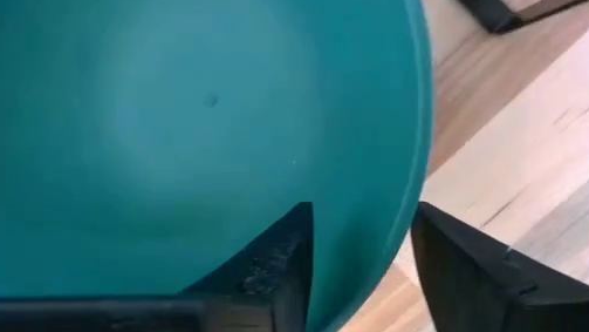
<question>Distance between point <255, 62> and point <439, 204> please
I need it in inches. Round it. Digits only.</question>
<answer>4</answer>
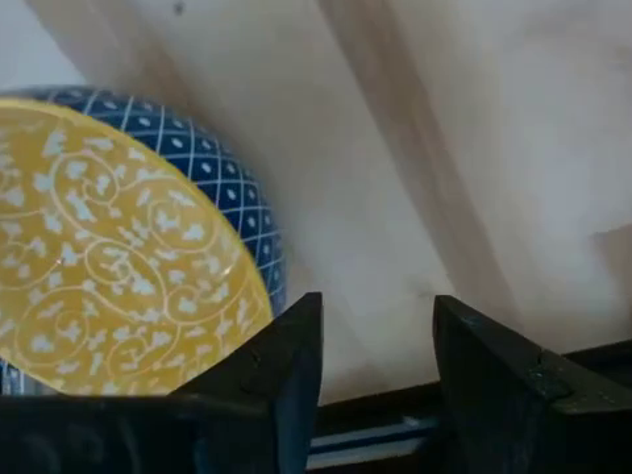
<question>Distance between point <142, 34> and point <441, 200> please
I need it in inches. Round it. Digits only.</question>
<answer>5</answer>
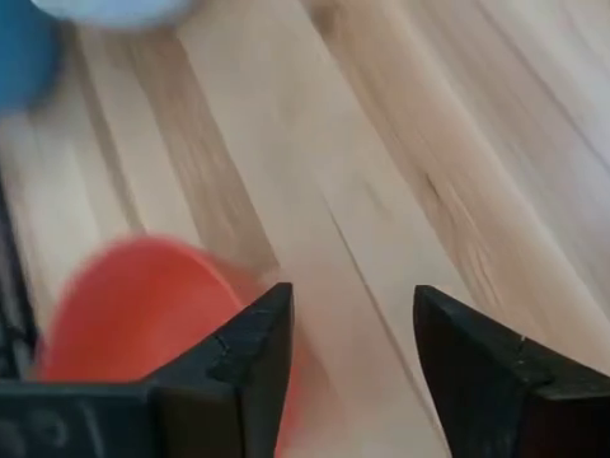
<question>Distance between point <65, 377> and point <440, 48> please
I need it in inches. Round it. Digits only.</question>
<answer>11</answer>
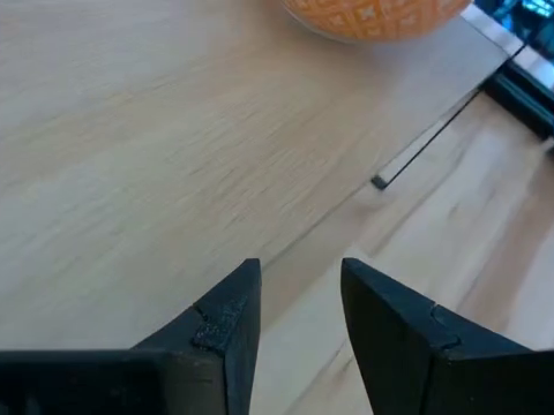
<question>Distance between point <112, 289> and point <538, 250> please
I need it in inches. Round it. Digits only.</question>
<answer>15</answer>
